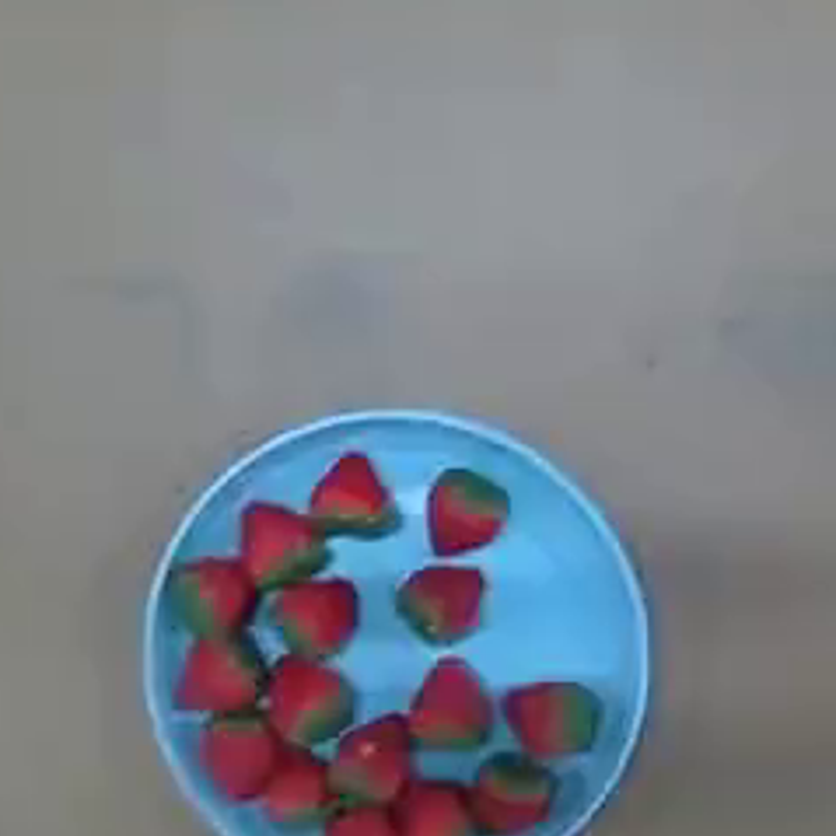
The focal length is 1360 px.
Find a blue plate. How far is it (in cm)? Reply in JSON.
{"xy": [568, 613], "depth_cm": 54.9}
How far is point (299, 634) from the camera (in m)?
0.519
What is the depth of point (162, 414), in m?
0.540
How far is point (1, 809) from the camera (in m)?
0.563
